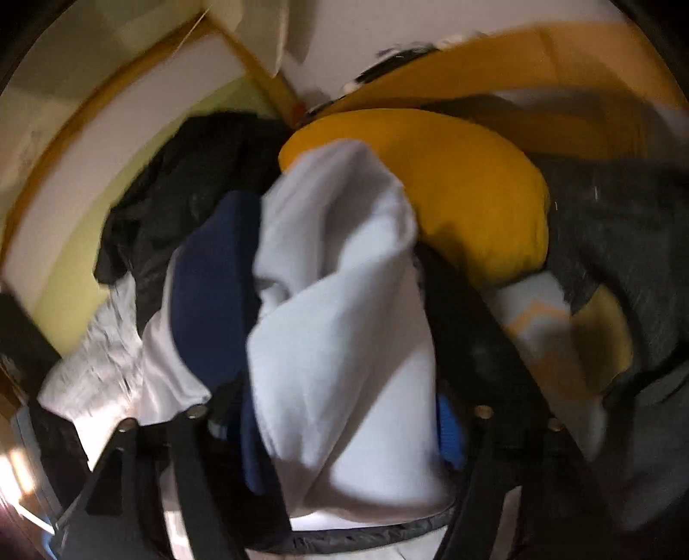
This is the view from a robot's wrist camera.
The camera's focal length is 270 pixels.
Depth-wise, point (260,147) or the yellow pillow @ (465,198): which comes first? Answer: Looks like the yellow pillow @ (465,198).
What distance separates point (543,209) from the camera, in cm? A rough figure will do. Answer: Close to 18 cm.
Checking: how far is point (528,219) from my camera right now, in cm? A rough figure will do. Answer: It's roughly 18 cm from the lens.
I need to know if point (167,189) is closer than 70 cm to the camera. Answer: yes
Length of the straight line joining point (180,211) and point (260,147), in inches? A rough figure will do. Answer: 9 in
